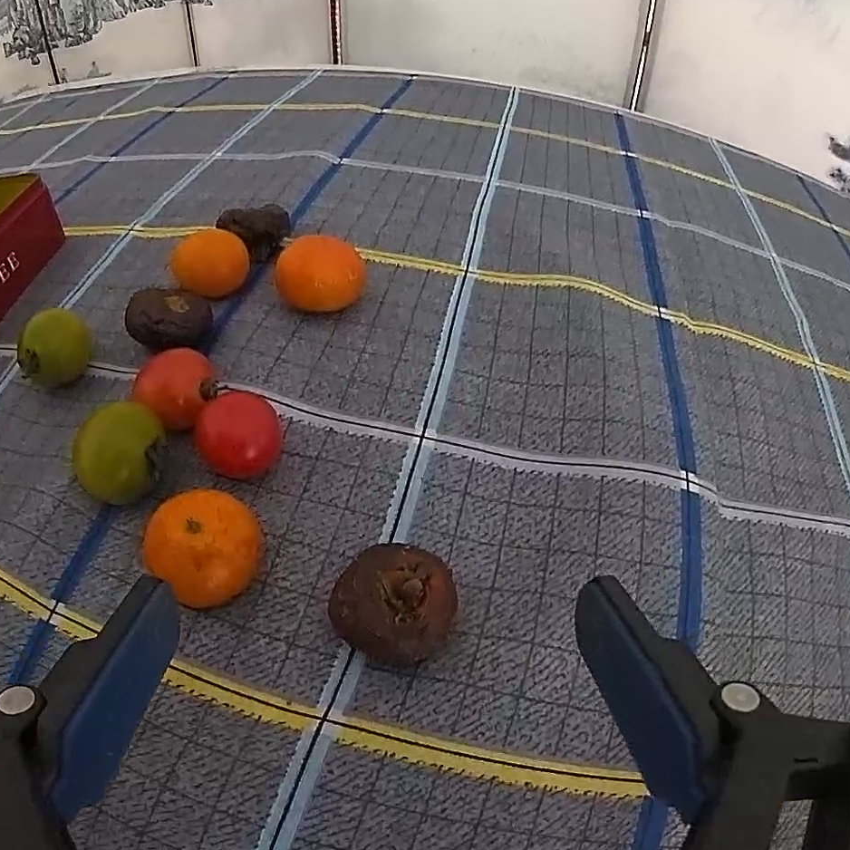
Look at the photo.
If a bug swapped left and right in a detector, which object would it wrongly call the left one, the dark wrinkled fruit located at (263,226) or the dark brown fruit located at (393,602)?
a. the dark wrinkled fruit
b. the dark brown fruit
b

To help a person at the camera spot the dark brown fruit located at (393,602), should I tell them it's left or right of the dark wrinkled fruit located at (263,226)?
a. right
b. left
a

